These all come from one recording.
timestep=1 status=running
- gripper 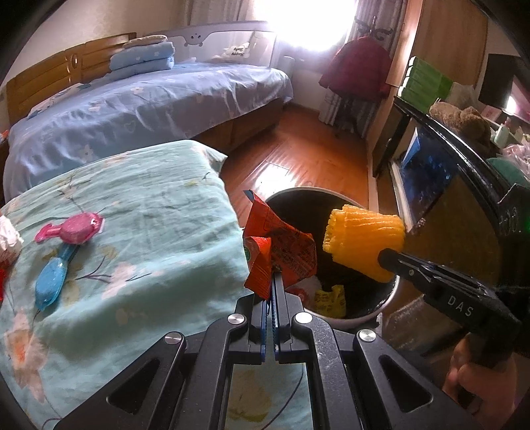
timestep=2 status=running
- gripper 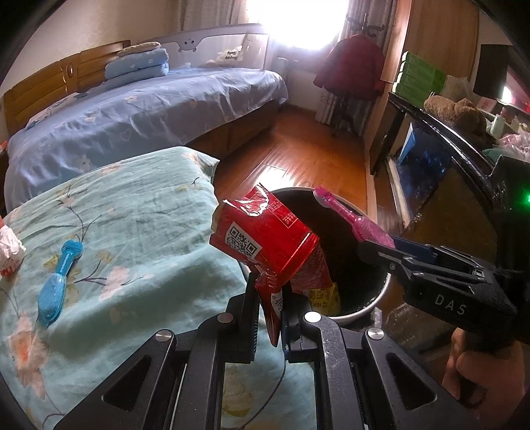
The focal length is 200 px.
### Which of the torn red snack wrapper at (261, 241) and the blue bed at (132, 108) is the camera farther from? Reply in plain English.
I think the blue bed.

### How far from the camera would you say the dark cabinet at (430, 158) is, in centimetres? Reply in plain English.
49.2 centimeters or so.

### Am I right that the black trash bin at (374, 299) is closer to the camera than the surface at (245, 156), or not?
Yep.

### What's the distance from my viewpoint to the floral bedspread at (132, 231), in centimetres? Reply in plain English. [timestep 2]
The camera is 18.5 centimeters from the floral bedspread at (132, 231).

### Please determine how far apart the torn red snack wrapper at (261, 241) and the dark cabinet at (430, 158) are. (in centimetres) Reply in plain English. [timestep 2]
That's roughly 71.7 centimeters.

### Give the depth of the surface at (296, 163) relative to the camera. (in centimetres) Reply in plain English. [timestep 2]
Estimated at 128.7 centimeters.

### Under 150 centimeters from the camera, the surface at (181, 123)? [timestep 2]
Yep.

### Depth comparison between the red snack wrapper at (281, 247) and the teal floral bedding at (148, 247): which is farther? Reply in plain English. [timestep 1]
That's the teal floral bedding.

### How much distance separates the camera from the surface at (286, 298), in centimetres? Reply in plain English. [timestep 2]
It's roughly 9.0 centimeters from the lens.

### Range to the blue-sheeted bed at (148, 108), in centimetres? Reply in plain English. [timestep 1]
The depth is 43.8 centimeters.

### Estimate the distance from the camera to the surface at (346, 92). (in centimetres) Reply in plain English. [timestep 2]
160.0 centimeters from the camera.

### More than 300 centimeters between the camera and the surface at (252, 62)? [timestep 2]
Nope.

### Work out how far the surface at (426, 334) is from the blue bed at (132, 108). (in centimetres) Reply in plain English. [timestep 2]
Straight line: 96.2 centimeters.

